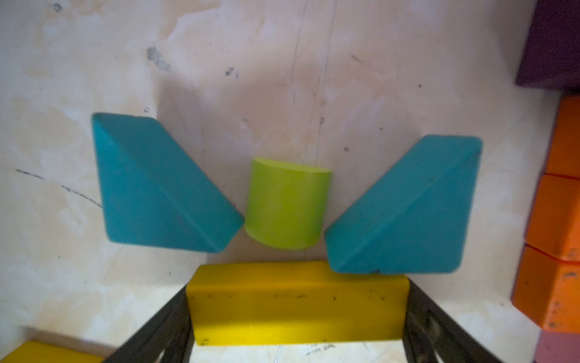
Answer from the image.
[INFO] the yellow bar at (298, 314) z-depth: 8.2 cm
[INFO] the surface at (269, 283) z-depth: 8.2 cm
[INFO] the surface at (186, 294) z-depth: 8.5 cm
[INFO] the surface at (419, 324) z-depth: 7.9 cm
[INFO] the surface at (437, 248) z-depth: 6.5 cm
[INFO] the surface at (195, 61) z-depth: 8.7 cm
